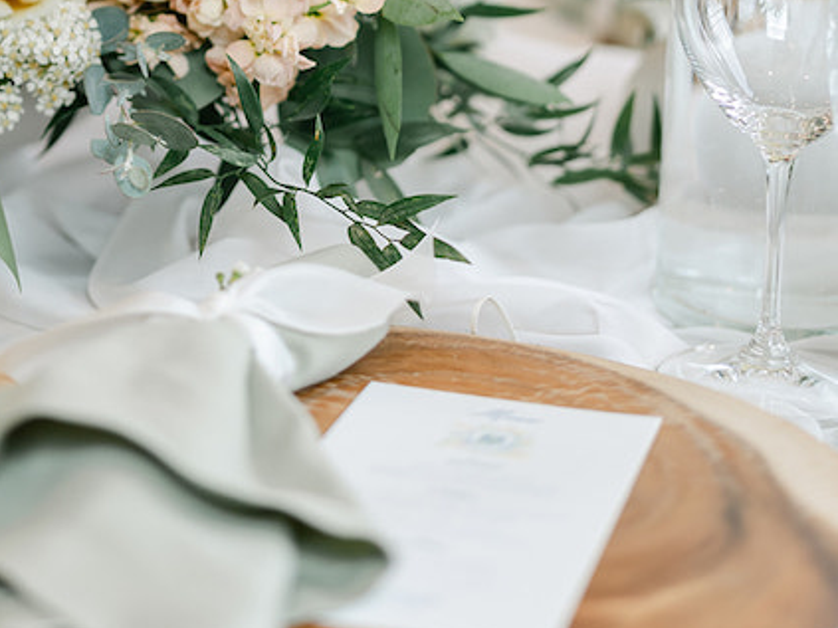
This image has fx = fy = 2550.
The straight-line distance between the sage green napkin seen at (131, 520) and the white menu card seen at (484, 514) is 12.2 centimetres.
